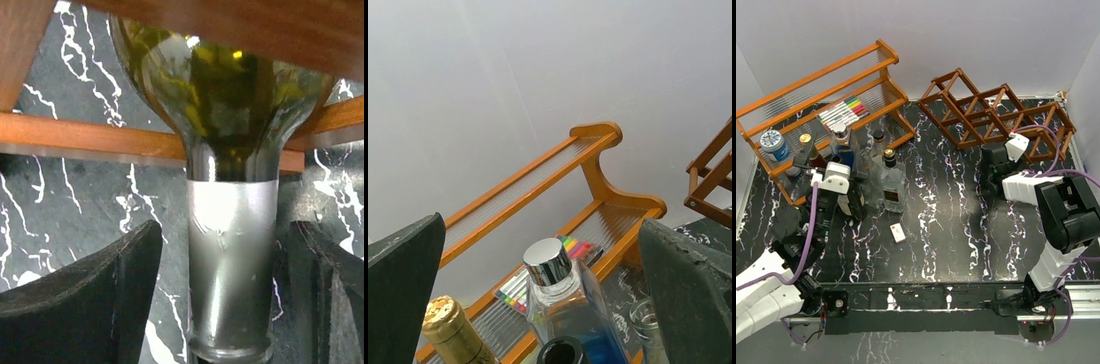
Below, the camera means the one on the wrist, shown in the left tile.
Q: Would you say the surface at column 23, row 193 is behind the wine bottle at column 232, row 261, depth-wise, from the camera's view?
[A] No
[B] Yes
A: [B]
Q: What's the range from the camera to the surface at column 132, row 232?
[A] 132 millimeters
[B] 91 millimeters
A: [A]
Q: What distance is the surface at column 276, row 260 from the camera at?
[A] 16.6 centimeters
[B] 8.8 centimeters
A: [A]
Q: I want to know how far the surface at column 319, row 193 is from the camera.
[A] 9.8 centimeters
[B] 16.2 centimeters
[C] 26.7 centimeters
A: [B]
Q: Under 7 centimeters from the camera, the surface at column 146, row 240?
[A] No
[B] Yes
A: [A]
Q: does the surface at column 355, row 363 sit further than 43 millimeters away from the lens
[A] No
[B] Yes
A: [B]
